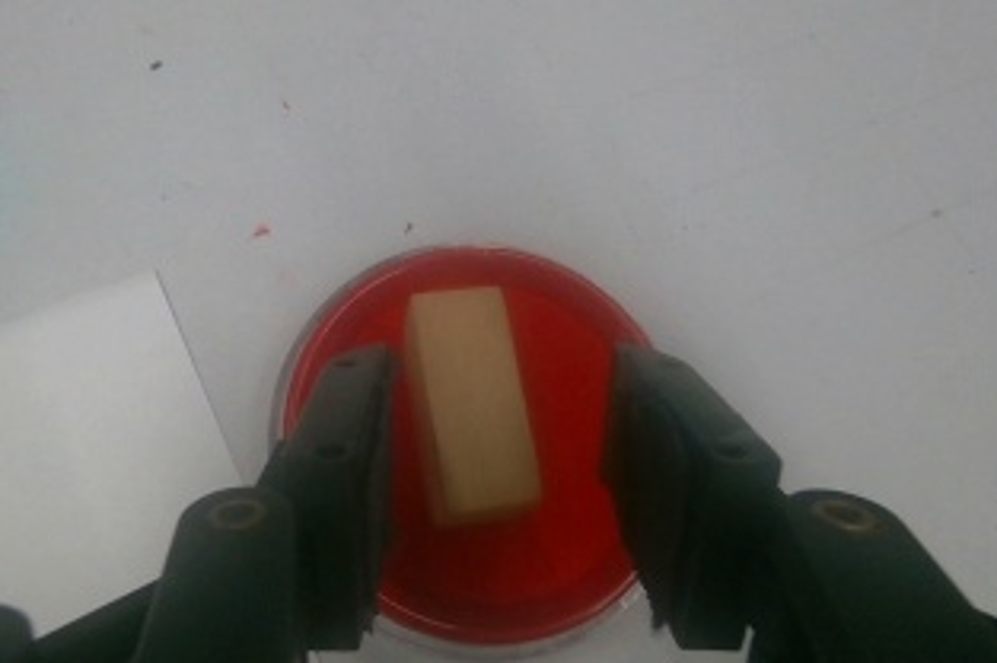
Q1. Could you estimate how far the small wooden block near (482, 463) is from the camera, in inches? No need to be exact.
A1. approximately 4 inches

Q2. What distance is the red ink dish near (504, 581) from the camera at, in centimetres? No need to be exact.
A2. approximately 12 centimetres

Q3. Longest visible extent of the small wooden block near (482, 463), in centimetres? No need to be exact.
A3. approximately 4 centimetres

